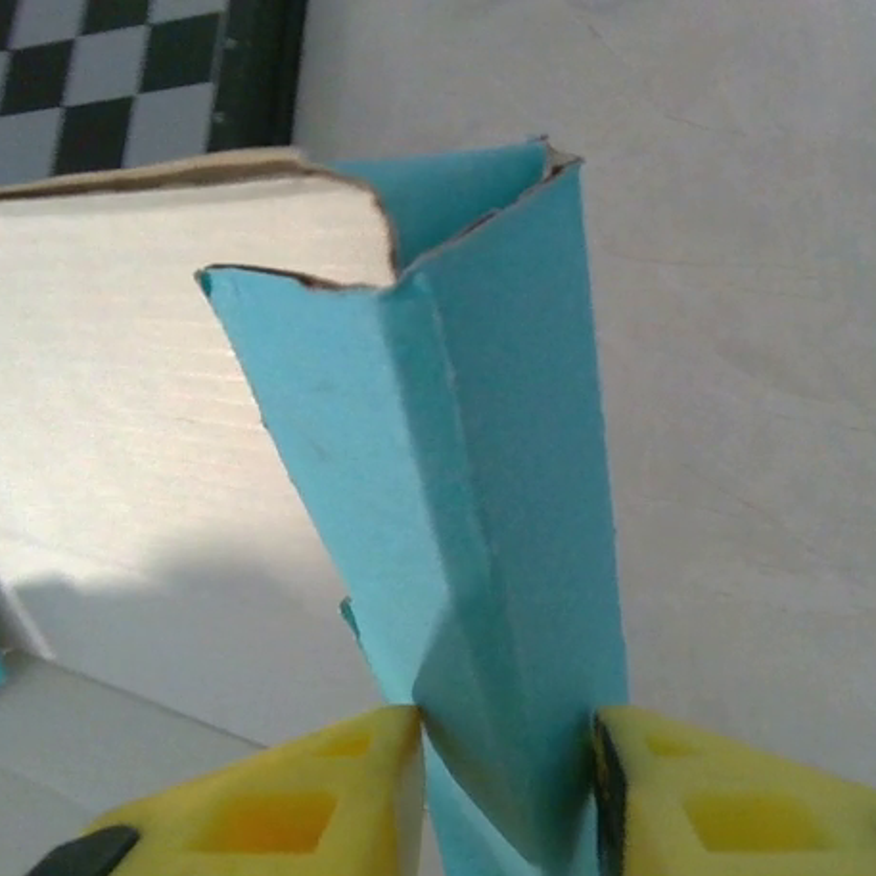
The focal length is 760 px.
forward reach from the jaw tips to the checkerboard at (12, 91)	33.7 cm
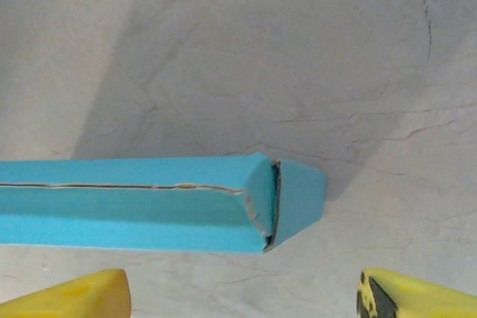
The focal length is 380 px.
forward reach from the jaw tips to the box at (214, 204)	1.8 cm
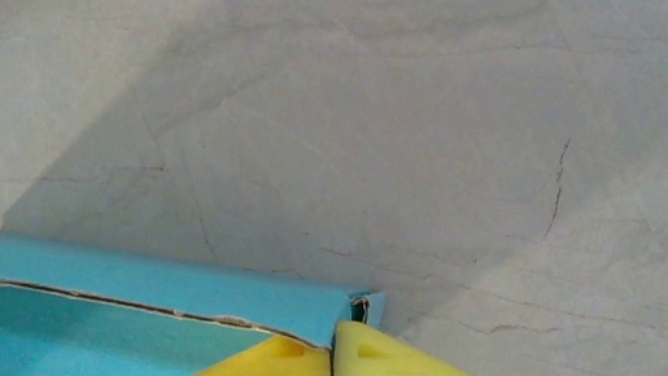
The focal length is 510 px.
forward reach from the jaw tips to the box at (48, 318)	1.1 cm
